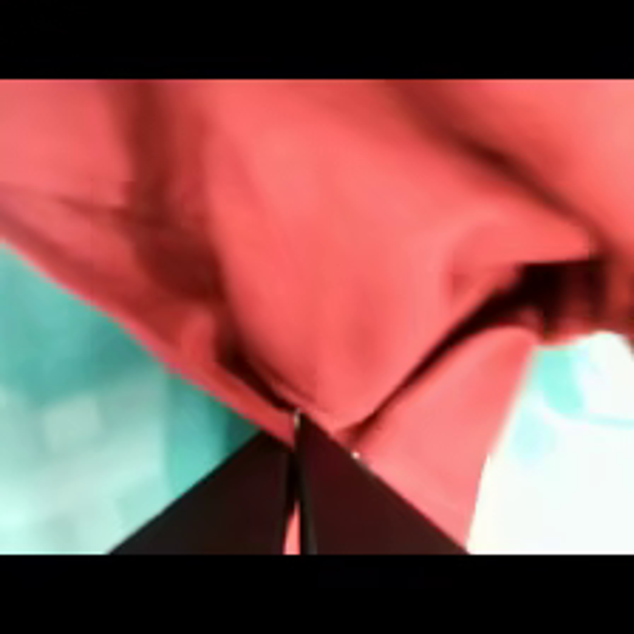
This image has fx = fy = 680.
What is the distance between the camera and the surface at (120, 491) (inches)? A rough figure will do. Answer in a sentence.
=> The z-distance from the camera to the surface at (120, 491) is 8 in.
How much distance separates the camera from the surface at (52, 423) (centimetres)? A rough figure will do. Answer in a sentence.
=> Relative to the camera, the surface at (52, 423) sits at a depth of 20 cm.
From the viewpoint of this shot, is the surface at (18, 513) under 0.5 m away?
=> yes
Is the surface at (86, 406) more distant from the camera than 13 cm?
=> yes
